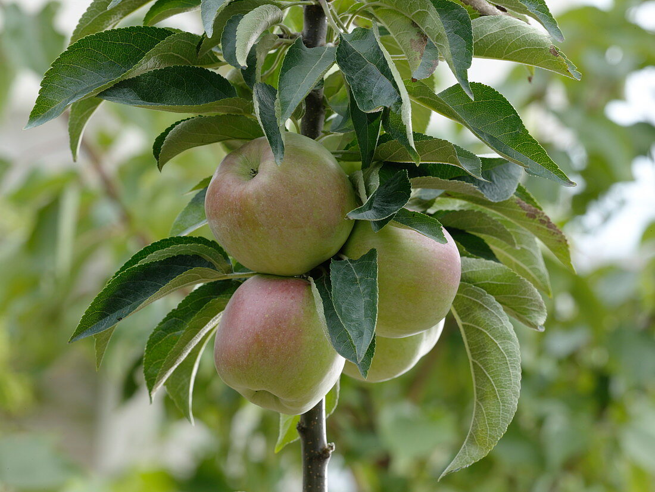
1. Give the depth of the leaf @ <486, 371> relative to the camera. No need to be exact.
approximately 21 in
2. Range to the surface at <271, 180>? No need to be exact.
approximately 19 in
3. What depth does the camera see the surface at <414, 258> at? No need to be exact.
approximately 20 in
4. Camera distance of the apple @ <280, 205>? No need to be exact.
approximately 19 in
5. How far is the surface at <131, 285> located from the apple @ <280, 205>? No need to be exact.
approximately 3 in
6. How far away from the viewer does the surface at <298, 311> sit? No need to be exact.
approximately 20 in
7. From the camera, how far is the surface at <131, 285>? No need to be exact.
approximately 20 in
